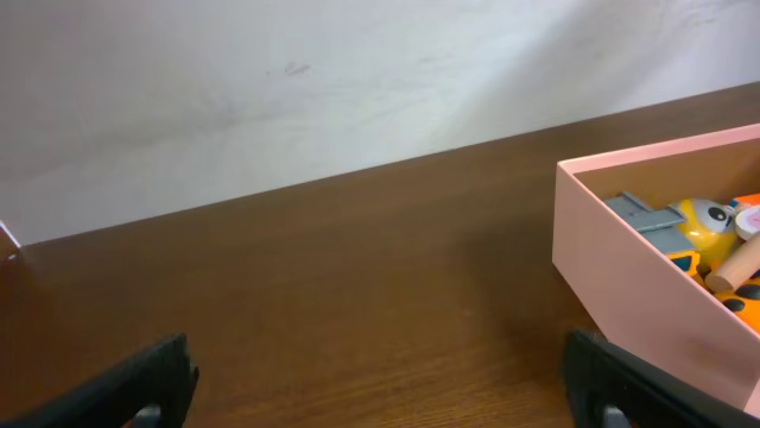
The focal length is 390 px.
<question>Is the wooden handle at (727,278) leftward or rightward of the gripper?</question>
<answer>Right.</answer>
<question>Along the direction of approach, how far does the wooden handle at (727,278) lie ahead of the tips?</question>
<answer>12.7cm.</answer>
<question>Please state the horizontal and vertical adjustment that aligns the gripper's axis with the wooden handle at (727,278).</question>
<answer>21.7cm to the right, 6.8cm down.</answer>
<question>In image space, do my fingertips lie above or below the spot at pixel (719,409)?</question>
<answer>Above.</answer>
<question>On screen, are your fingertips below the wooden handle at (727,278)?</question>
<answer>Yes.</answer>
